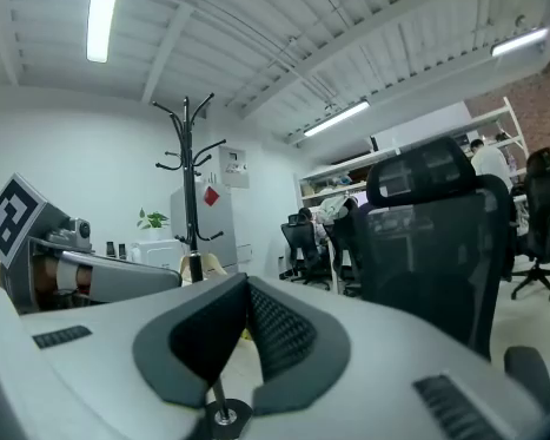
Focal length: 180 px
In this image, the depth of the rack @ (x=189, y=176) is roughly 0.68 m.
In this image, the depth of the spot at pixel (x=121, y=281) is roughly 0.10 m.
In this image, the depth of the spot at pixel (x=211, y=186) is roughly 1.60 m.
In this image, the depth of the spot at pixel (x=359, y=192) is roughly 2.54 m.
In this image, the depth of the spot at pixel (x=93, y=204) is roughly 1.20 m.
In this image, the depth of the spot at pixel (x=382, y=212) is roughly 0.61 m.
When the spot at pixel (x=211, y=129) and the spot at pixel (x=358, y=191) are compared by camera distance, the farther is the spot at pixel (x=358, y=191).
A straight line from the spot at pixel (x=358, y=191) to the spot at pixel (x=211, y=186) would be 2.30 m long.
